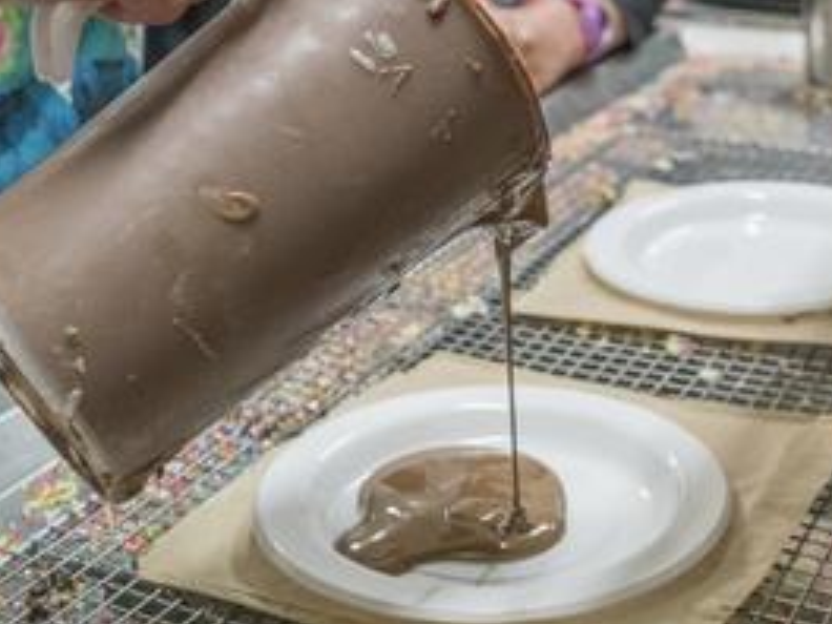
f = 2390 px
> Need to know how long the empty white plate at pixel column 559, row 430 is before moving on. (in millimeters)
187 millimeters
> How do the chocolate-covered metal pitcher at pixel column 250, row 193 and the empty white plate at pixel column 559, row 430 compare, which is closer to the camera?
the chocolate-covered metal pitcher
